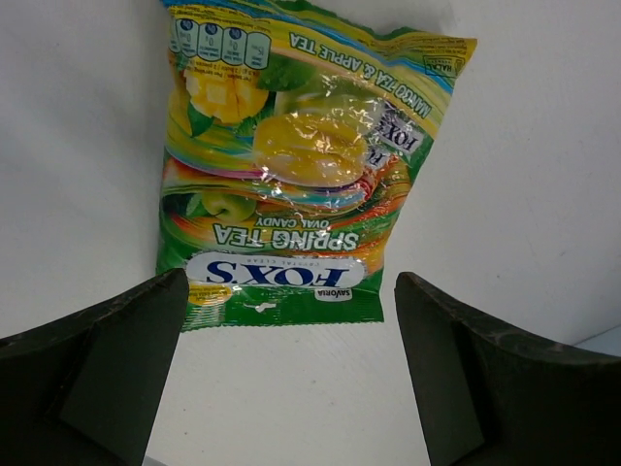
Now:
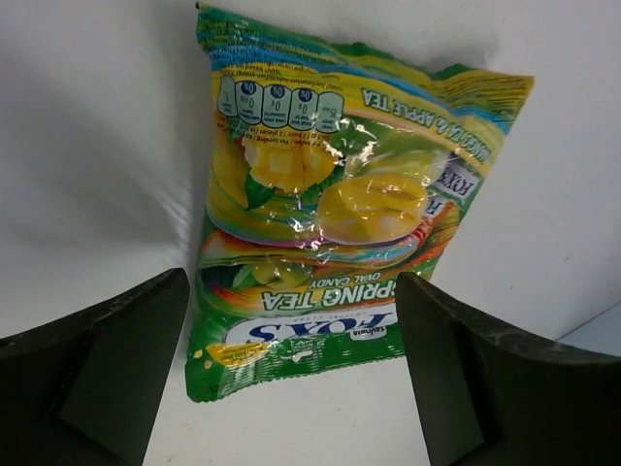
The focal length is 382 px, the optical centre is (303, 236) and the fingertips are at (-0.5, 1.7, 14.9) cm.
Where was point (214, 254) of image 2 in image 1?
[170, 182]
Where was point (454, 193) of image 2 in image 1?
[397, 146]
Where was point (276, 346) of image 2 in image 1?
[239, 292]
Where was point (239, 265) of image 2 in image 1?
[190, 193]
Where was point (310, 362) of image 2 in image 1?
[274, 314]
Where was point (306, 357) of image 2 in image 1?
[269, 309]
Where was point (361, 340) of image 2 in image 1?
[327, 301]
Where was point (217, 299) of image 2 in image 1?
[174, 227]
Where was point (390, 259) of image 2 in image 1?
[337, 207]
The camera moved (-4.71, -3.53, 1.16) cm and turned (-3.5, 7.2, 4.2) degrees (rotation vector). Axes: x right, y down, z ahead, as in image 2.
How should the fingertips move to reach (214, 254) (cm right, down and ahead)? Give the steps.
Match in image 1: (170, 182)
Lens distortion: small
Without the rotation = (170, 182) rotated by (3.5, -7.2, -4.2) degrees = (107, 167)
Disparity in x = 107 − 214 = -107 px
Pixels from centre = 107 − 303 = -196 px
Depth = (focal length × move right − pixels from centre × move ahead) ÷ disparity = (382 × (-4.71) − (-196) × 1.16) ÷ (-107) = (-1799.22 − (-227.36)) ÷ (-107) = -1571.86 ÷ (-107) = 14.7 cm
Right of the camera = (x − centre x) × depth ÷ focal length = (214 − 303) × 14.7 ÷ 382 = -3.4 cm
Down from the camera = (y − centre y) × depth ÷ focal length = (254 − 236) × 14.7 ÷ 382 = 0.7 cm
From the fingertips = (right, down, depth) − fingertips = (-3.4, 0.7, 14.7) − (-0.5, 1.7, 14.9) = (-2.9, -1.0, -0.2) cm
Is that point where the fingertips would close? maybe
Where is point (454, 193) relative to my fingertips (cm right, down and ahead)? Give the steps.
Match in image 1: (397, 146)
Lens distortion: small
Without the rotation = (397, 146) rotated by (3.5, -7.2, -4.2) degrees = (341, 118)
Disparity in x = 341 − 454 = -113 px
Pixels from centre = 341 − 303 = 38 px
Depth = (focal length × move right − pixels from centre × move ahead) ÷ disparity = (382 × (-4.71) − 38 × 1.16) ÷ (-113) = (-1799.22 − 44.08) ÷ (-113) = -1843.3 ÷ (-113) = 16.3 cm
Right of the camera = (x − centre x) × depth ÷ focal length = (454 − 303) × 16.3 ÷ 382 = 6.4 cm
Down from the camera = (y − centre y) × depth ÷ focal length = (193 − 236) × 16.3 ÷ 382 = -1.8 cm
From the fingertips = (right, down, depth) − fingertips = (6.4, -1.8, 16.3) − (-0.5, 1.7, 14.9) = (6.9, -3.5, 1.4) cm
Is that point where the fingertips would close? no
